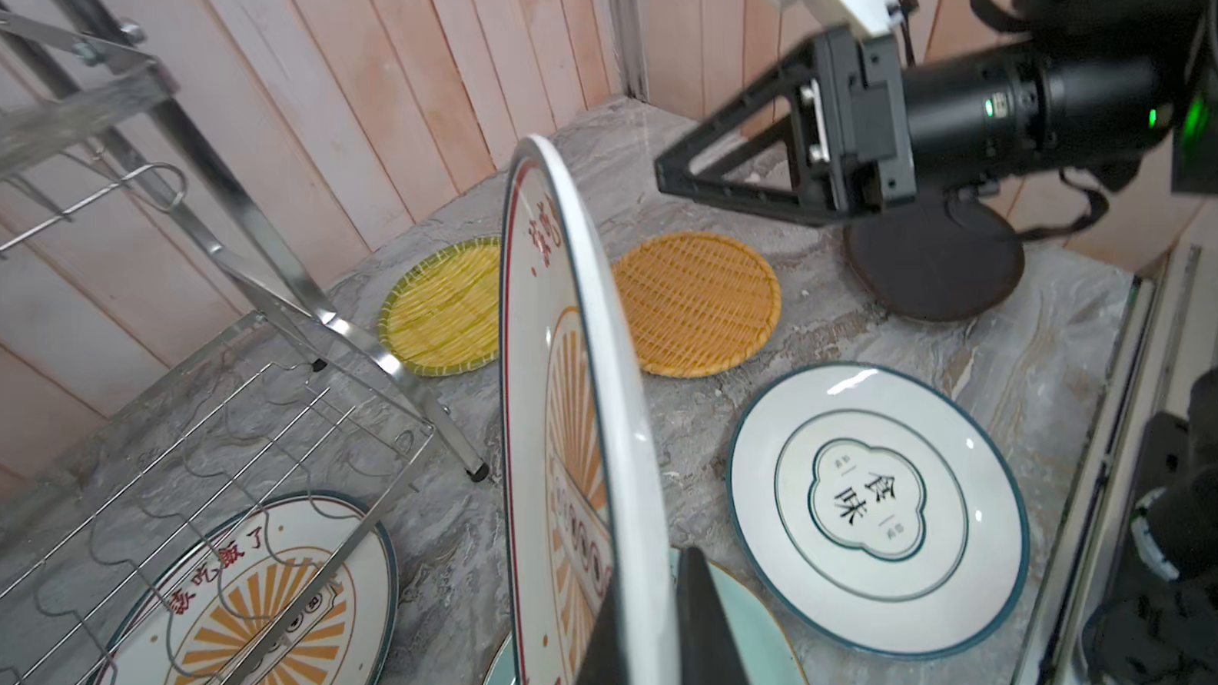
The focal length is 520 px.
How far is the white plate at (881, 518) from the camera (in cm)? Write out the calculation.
Physical size: about 19.0 cm
Edge pixels: (795, 610), (962, 412)
Size in the image = sqrt((962 - 795)^2 + (610 - 412)^2) = 259 px
Distance = focal length * physical size / size in the image = 520 * 19.0 / 259 = 38.1 cm
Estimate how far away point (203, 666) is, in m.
0.352
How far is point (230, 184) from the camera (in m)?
0.274
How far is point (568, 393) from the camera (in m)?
0.157
